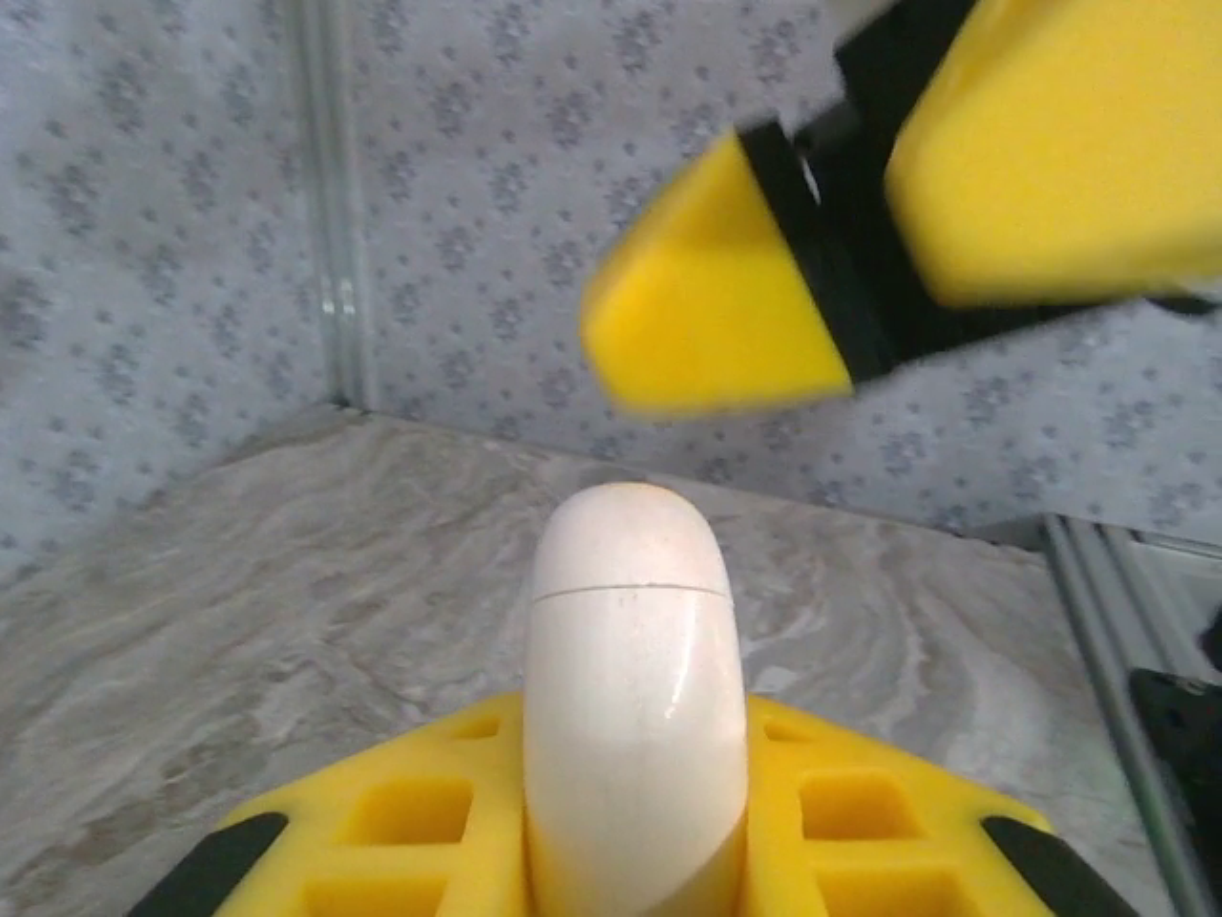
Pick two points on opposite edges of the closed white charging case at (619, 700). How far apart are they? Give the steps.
Actual span ≈ 1.9 cm
Opposite edges: (524, 700), (745, 700)
Apparent span = 745 - 524 = 221 px
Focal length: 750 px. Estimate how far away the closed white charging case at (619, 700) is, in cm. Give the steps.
Depth = focal length · actual span / apparent span = 750 · 1.9 / 221 = 6.4 cm
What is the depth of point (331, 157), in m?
0.71
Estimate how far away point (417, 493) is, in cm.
63.6
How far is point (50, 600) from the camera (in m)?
0.48
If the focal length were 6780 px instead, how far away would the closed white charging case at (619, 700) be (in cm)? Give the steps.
Depth = focal length · actual span / apparent span = 6780 · 1.9 / 221 = 58.3 cm
